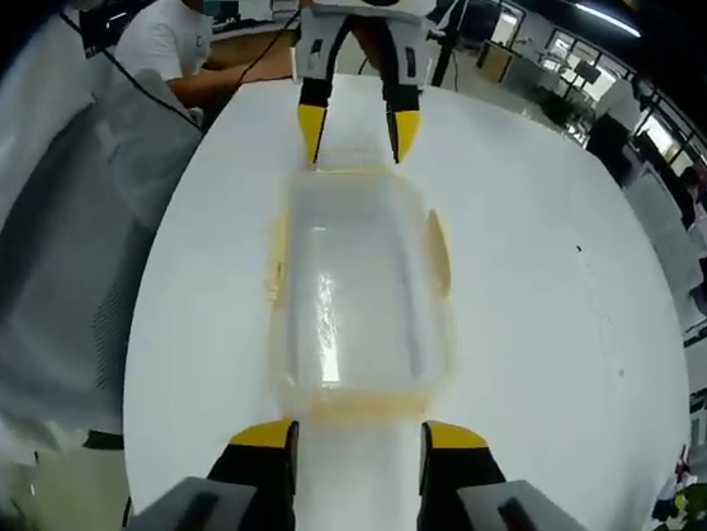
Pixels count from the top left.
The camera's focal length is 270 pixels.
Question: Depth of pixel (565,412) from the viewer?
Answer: 18.9 centimetres, roughly.

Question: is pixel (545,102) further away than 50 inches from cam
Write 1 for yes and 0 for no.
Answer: 1

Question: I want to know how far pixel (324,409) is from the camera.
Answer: Approximately 18.2 centimetres.

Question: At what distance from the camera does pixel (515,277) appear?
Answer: Roughly 26.6 centimetres from the viewpoint.

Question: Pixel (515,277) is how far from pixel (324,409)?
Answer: Around 24.5 centimetres, point to point.

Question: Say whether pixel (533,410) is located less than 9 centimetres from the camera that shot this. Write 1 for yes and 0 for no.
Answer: 0

